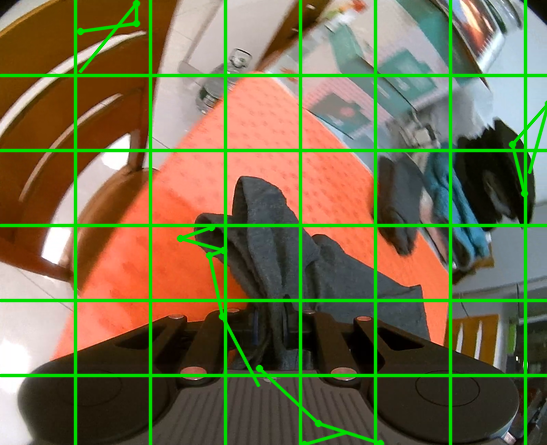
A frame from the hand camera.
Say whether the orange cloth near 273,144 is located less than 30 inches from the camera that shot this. yes
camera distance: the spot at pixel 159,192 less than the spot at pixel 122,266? no
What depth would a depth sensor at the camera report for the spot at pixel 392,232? about 17.5 inches
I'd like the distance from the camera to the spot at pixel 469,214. about 20.4 inches
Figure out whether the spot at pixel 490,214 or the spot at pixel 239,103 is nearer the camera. the spot at pixel 239,103
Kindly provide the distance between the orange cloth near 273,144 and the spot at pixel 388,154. about 15.2 inches
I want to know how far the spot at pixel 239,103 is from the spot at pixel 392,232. about 13.8 inches
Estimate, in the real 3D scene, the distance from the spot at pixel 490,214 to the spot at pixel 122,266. about 31.1 inches
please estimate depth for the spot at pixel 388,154 about 23.1 inches
